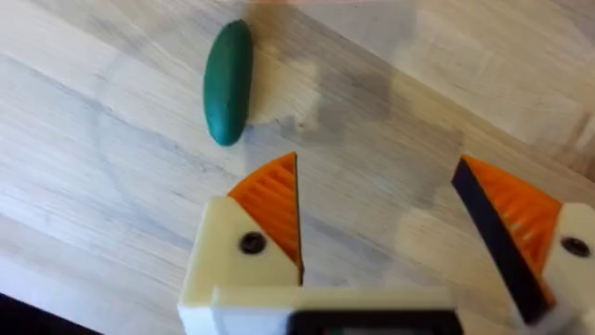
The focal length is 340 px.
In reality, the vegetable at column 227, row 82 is 3.7 centimeters wide.
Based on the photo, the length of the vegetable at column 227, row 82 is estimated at 9.2 centimeters.
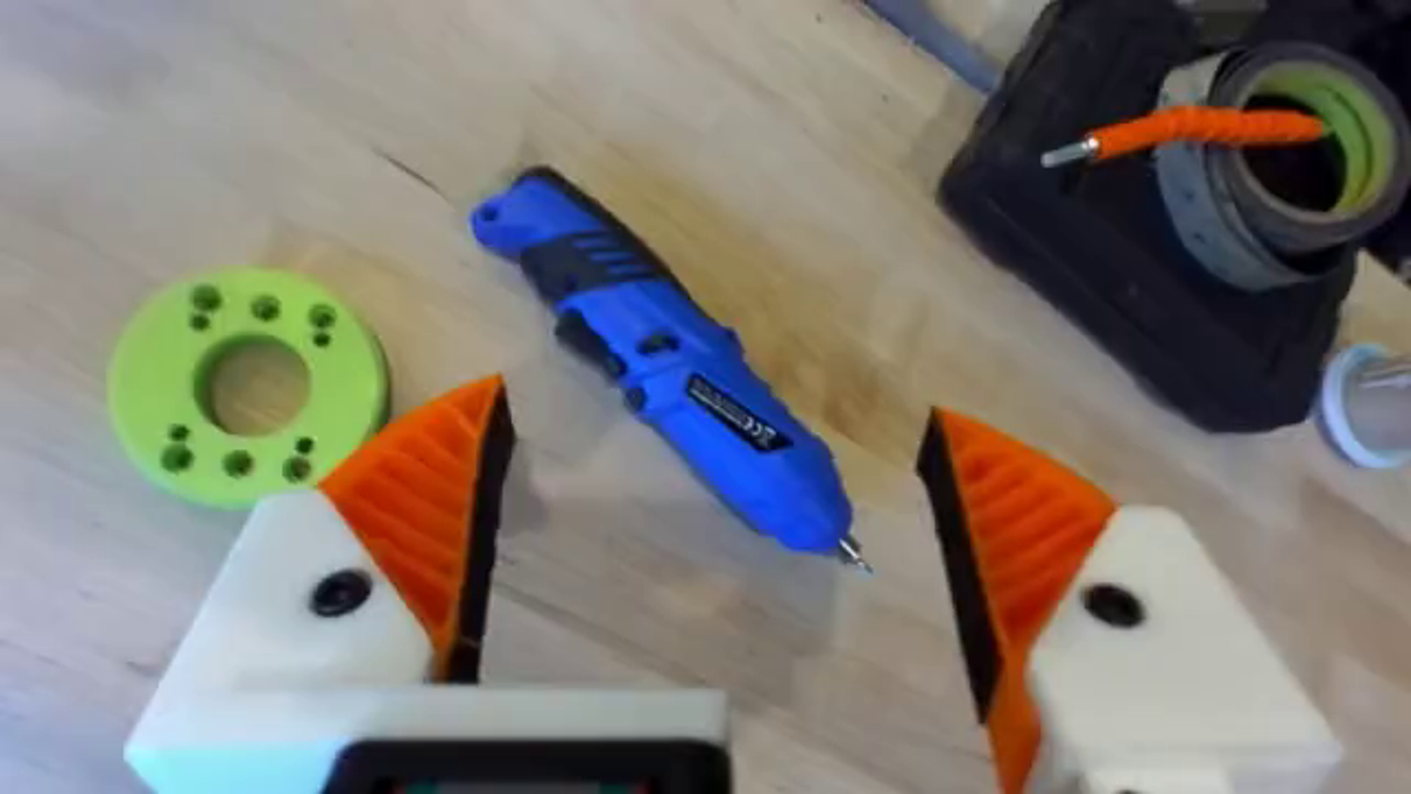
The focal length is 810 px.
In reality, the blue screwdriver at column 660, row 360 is 5.2 centimeters wide.
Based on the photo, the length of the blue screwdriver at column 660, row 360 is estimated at 22.0 centimeters.
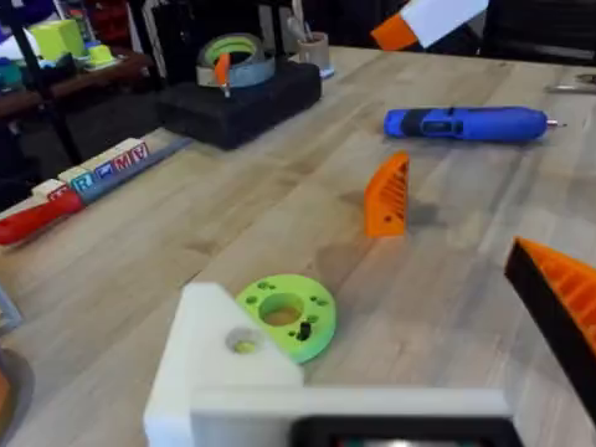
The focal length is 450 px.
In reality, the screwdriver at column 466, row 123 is 4.3 centimeters wide.
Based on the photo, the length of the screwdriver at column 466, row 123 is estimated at 23.9 centimeters.
